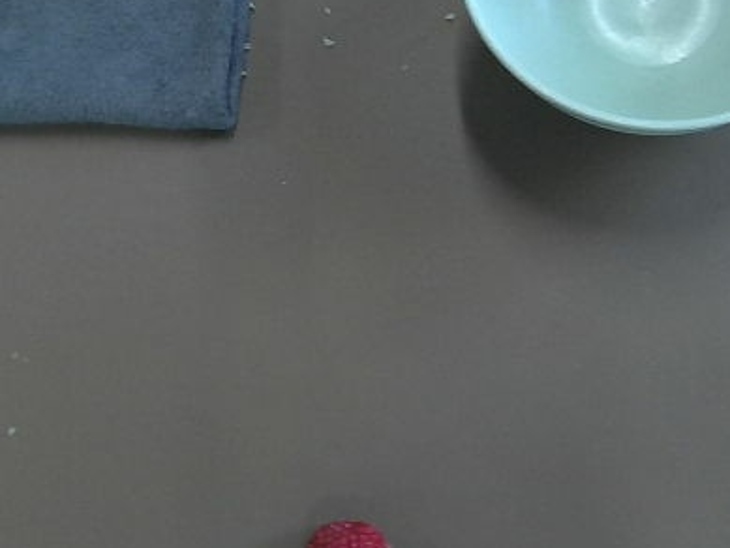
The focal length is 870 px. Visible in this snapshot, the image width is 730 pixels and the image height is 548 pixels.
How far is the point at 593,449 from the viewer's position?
0.998 feet

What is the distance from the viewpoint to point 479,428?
0.31 meters

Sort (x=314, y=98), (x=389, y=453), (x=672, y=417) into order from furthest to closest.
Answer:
(x=314, y=98)
(x=389, y=453)
(x=672, y=417)

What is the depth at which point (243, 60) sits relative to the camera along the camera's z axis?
349mm

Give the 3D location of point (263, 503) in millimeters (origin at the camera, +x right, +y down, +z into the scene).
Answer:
(-36, 84, 330)

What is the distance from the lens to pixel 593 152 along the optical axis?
1.034ft

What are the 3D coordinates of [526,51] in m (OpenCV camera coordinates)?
(0.055, -0.076, 0.289)

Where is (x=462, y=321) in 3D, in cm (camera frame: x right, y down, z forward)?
(3.6, 1.8, 32.0)

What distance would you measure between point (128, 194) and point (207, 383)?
83 millimetres

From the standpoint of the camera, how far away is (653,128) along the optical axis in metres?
0.25

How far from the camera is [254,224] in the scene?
343 millimetres

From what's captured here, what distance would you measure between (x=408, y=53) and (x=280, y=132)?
0.194 ft

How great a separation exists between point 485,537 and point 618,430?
0.06 metres

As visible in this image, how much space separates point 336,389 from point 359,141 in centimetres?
9.5

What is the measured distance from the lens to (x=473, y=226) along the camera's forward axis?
1.059 ft

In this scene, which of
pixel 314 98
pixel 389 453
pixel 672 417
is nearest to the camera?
pixel 672 417

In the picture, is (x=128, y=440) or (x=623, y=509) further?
(x=128, y=440)

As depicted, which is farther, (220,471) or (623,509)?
(220,471)

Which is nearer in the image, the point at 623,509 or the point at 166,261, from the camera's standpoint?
the point at 623,509

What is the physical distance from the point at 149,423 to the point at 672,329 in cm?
19.8

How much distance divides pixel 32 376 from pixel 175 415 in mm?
61

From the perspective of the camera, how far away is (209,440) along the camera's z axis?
337 millimetres

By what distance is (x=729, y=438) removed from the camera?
0.964 feet
